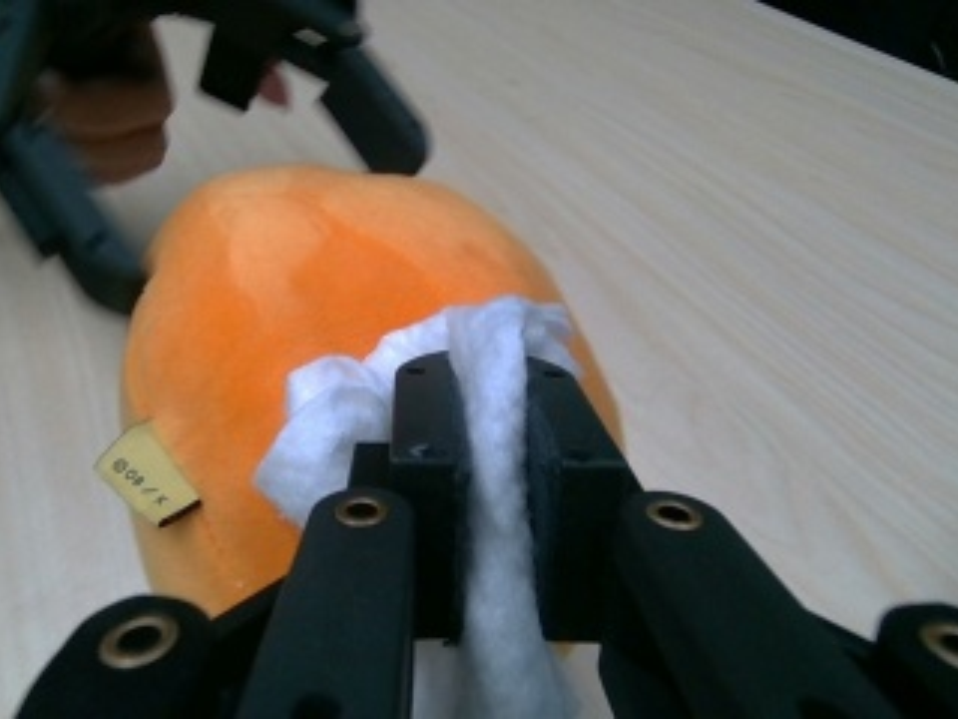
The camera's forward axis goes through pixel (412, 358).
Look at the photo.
What is the camera-relative position of the small yellow tag, in centimeters, with the axes x right, y down, z forward? [-4.8, 2.0, 11.3]
What is the 3D position of the plush toy relative to the camera, given as x, y, z in centimeters with axes x right, y down, z forward? [-1.7, -1.8, 12.3]
